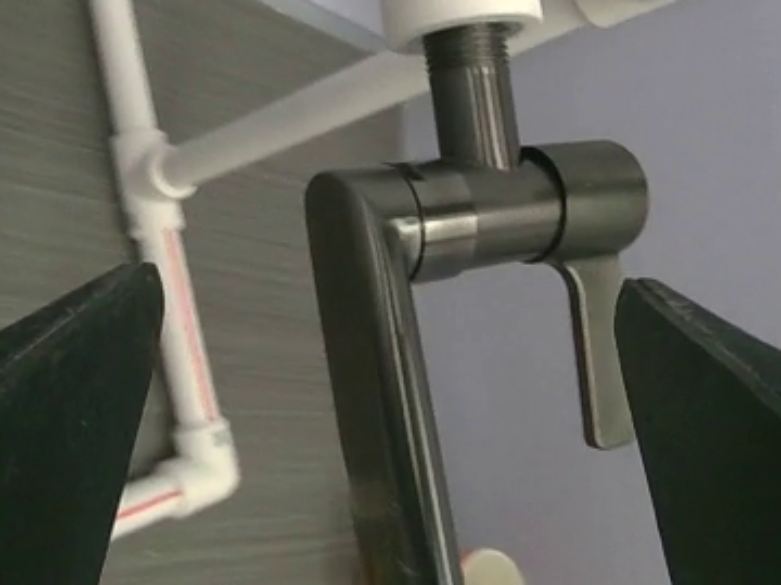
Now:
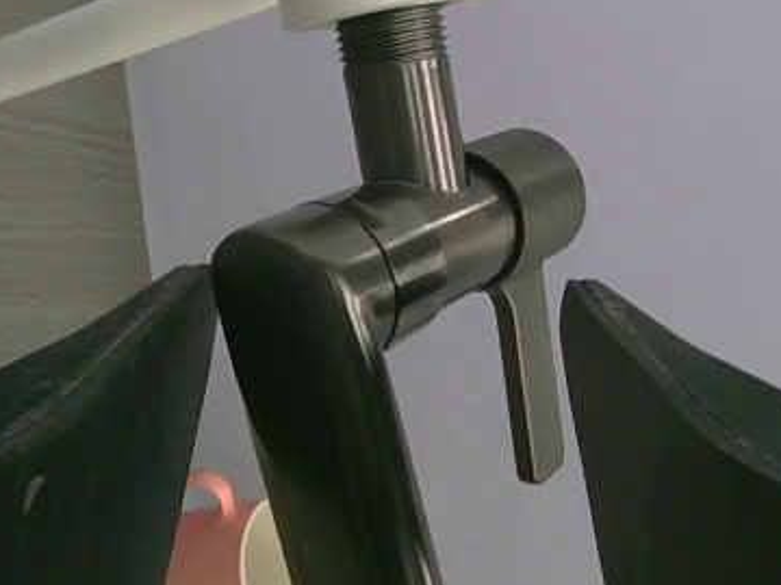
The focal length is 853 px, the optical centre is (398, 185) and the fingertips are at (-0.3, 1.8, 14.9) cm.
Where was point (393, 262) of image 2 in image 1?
[424, 209]
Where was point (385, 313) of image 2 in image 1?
[408, 246]
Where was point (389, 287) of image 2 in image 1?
[415, 226]
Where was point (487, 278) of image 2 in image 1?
[535, 248]
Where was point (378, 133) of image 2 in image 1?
[447, 122]
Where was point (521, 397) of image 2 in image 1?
[585, 367]
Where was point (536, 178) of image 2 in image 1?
[602, 178]
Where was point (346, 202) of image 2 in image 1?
[404, 168]
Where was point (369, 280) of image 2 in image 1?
[399, 218]
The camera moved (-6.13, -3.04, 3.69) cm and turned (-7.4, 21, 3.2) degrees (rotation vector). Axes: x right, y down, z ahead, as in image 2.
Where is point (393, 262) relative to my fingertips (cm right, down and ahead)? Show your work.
In image 1: (424, 209)
Lens distortion: small
Without the rotation = (424, 209) rotated by (7.4, -21, -3.2) degrees = (97, 103)
Disparity in x = 97 - 393 = -296 px
Pixels from centre = 97 - 398 = -301 px
Depth = (focal length * move right - pixels from centre * move ahead) / disparity = (853 * (-6.13) - (-301) * 3.69) / (-296) = (-5228.89 - (-1110.69)) / (-296) = -4118.2 / (-296) = 13.9 cm
Right of the camera = (x - centre x) * depth / focal length = (393 - 398) * 13.9 / 853 = -0.1 cm
Down from the camera = (y - centre y) * depth / focal length = (262 - 185) * 13.9 / 853 = 1.3 cm
From the fingertips = (right, down, depth) - fingertips = (-0.1, 1.3, 13.9) - (-0.3, 1.8, 14.9) = (0.2, -0.5, -1.0) cm
Is that point where the fingertips would close? maybe
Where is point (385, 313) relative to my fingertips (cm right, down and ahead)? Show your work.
In image 1: (408, 246)
Lens distortion: small
Without the rotation = (408, 246) rotated by (7.4, -21, -3.2) degrees = (82, 143)
Disparity in x = 82 - 385 = -303 px
Pixels from centre = 82 - 398 = -316 px
Depth = (focal length * move right - pixels from centre * move ahead) / disparity = (853 * (-6.13) - (-316) * 3.69) / (-303) = (-5228.89 - (-1166.04)) / (-303) = -4062.85 / (-303) = 13.4 cm
Right of the camera = (x - centre x) * depth / focal length = (385 - 398) * 13.4 / 853 = -0.2 cm
Down from the camera = (y - centre y) * depth / focal length = (313 - 185) * 13.4 / 853 = 2.0 cm
From the fingertips = (right, down, depth) - fingertips = (-0.2, 2.0, 13.4) - (-0.3, 1.8, 14.9) = (0.1, 0.2, -1.5) cm
Is that point where the fingertips would close? maybe
